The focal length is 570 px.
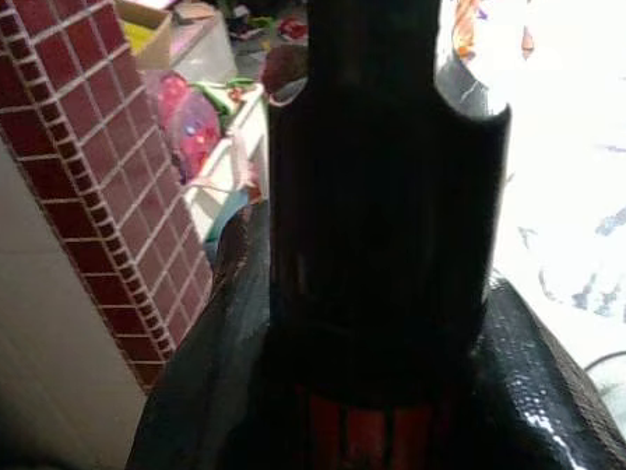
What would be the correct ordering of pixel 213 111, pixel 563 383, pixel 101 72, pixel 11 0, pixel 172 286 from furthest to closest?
pixel 213 111 → pixel 172 286 → pixel 101 72 → pixel 11 0 → pixel 563 383

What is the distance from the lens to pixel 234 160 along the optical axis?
1004 millimetres

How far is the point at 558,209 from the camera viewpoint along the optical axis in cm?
126.1

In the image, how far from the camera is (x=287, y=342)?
63mm

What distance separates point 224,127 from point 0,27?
57.9 centimetres

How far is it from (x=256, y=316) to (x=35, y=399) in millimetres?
899

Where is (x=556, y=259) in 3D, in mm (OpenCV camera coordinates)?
(490, 49, 1141)

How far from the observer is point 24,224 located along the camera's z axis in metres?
0.602

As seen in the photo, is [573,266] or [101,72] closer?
[101,72]

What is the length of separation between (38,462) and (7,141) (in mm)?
647

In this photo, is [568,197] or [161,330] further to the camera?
[568,197]

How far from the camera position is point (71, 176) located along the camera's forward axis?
0.544m

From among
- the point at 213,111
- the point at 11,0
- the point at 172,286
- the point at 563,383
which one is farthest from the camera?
the point at 213,111

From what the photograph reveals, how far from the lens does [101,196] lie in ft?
1.871

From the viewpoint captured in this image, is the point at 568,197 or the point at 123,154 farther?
the point at 568,197

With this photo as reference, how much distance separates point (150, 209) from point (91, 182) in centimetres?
10.8

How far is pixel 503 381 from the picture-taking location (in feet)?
0.194

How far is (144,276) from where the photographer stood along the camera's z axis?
638mm

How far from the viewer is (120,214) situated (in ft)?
1.972

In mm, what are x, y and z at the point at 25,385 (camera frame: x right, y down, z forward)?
(-411, 215, 818)

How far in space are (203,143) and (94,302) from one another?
0.361 m

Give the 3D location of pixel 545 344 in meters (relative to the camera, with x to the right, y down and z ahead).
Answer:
(0.026, 0.012, 0.063)

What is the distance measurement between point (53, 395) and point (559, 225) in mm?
1016
